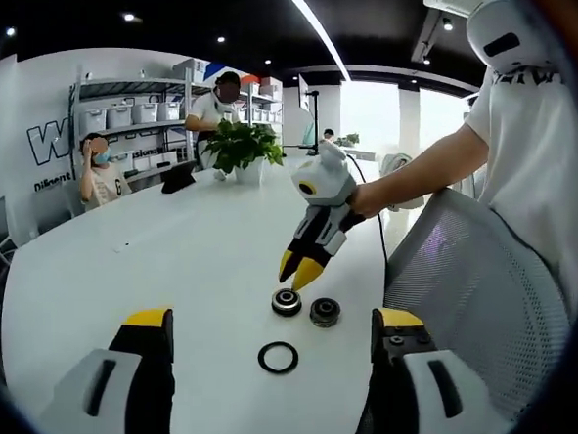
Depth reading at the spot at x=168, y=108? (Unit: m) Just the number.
1.910

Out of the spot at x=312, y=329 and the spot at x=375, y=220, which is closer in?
spot at x=312, y=329

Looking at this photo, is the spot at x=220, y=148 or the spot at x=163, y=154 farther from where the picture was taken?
spot at x=163, y=154

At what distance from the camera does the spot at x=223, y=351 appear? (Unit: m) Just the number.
0.209

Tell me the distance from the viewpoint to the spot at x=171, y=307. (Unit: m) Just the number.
0.267

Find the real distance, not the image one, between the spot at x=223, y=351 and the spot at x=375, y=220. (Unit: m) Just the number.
0.523

